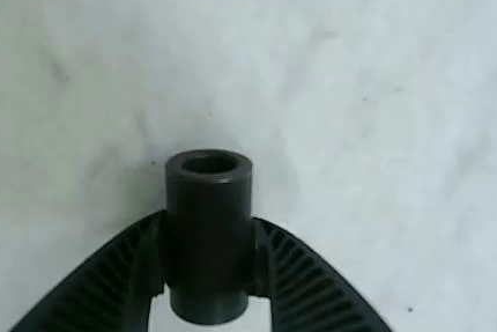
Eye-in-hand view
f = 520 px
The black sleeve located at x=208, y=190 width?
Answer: 2.1 cm
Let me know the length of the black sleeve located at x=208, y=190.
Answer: 4.3 cm
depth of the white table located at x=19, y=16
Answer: 12.9 cm
